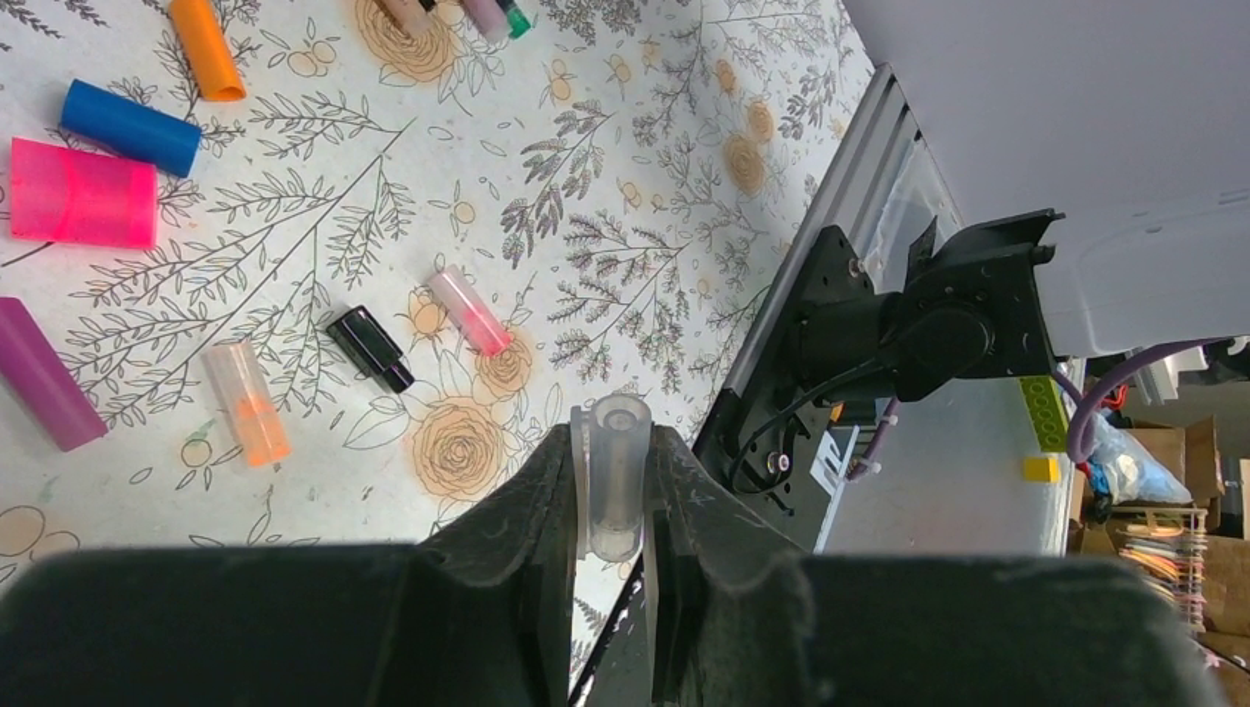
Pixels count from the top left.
1. Guess how far the black cap at (375, 354) is from the lens. Reply in plain English.
Along the camera's viewing axis, the black cap at (375, 354) is 22.3 cm out.
2. What is the direct line distance between the orange cap at (218, 80) and the black cap at (375, 354)? Reply in plain English.
In the real scene, the orange cap at (218, 80) and the black cap at (375, 354) are separated by 10.0 cm, point to point.
3. The blue cap at (154, 139): how wide? Reply in plain English.
The breadth of the blue cap at (154, 139) is about 1.6 cm.
4. Quick one: depth of the blue cap at (154, 139)? Reply in plain English.
The estimated depth of the blue cap at (154, 139) from the camera is 18.5 cm.
5. Report the depth value at the orange cap at (218, 80). Reply in plain English.
The range from the camera to the orange cap at (218, 80) is 20.1 cm.
6. How far from the camera would you say the stubby pink cap at (84, 195) is? Reply in plain English.
In camera coordinates, the stubby pink cap at (84, 195) has a depth of 17.2 cm.
